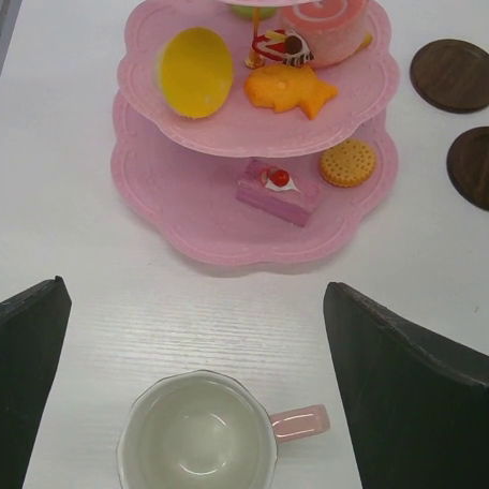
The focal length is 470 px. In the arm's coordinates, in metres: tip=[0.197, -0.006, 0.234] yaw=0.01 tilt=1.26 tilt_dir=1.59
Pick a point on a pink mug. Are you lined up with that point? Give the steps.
Pink mug: pixel (196, 446)
Spot straight below the gripper: (215, 365)
Offset right in the picture ≈ -0.012 m
Offset up in the picture ≈ -0.057 m
Picture right, in the arm's axes = (cos(yaw), sin(yaw)) = (cos(0.01), sin(0.01)) = (1.000, 0.010)
Picture up, in the arm's axes = (-sin(yaw), cos(yaw)) = (-0.010, 1.000)
Move = offset right × picture right + offset up × picture up = -0.012 × (1.000, 0.010) + (-0.057) × (-0.010, 1.000) = (-0.011, -0.057) m
Goal = tip + move = (0.197, -0.006) + (-0.011, -0.057) = (0.186, -0.063) m
Distance to move = √((-0.011)² + (-0.057)²) = 0.058 m
Lined up (within 0.02 m)? 0.058 ≥ 0.02, so no
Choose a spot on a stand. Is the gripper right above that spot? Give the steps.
Stand: pixel (180, 226)
Spot straight below the gripper: (215, 365)
Offset right in the picture ≈ -0.031 m
Offset up in the picture ≈ 0.115 m
Picture right, in the arm's axes = (cos(yaw), sin(yaw)) = (cos(0.01), sin(0.01)) = (1.000, 0.010)
Picture up, in the arm's axes = (-sin(yaw), cos(yaw)) = (-0.010, 1.000)
Move = offset right × picture right + offset up × picture up = -0.031 × (1.000, 0.010) + 0.115 × (-0.010, 1.000) = (-0.032, 0.115) m
Goal = tip + move = (0.197, -0.006) + (-0.032, 0.115) = (0.165, 0.109) m
Distance to move = √((-0.032)² + 0.115²) = 0.119 m
Lined up (within 0.02 m)? 0.119 ≥ 0.02, so no
